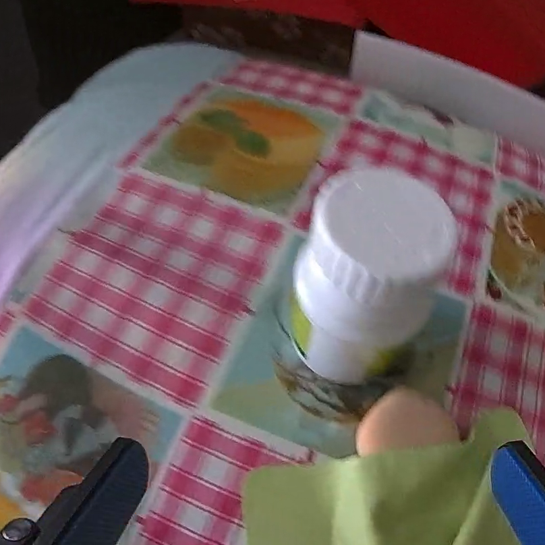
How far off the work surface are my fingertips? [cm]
Around 7.0cm.
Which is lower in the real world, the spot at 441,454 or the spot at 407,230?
The spot at 441,454.
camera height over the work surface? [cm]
Around 20.2cm.
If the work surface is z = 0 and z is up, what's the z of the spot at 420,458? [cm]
Around 2.0cm.
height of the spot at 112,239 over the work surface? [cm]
Around 0.0cm.
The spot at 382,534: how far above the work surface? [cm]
Around 1.6cm.
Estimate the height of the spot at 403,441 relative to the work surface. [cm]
Around 1.6cm.
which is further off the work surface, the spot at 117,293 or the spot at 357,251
The spot at 357,251.
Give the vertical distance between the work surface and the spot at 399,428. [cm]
Around 1.5cm.
